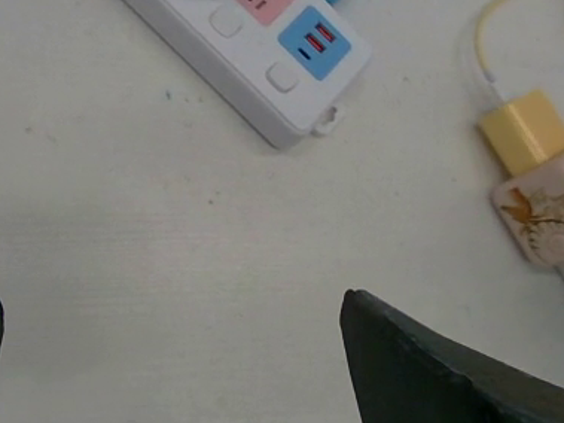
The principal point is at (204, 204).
[request] What are the components, in metres, of the vector that starts at the fingertips and ends at the yellow plug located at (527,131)? Use camera axes x right, y down, z forward.
[reply] (0.202, -0.068, 0.197)
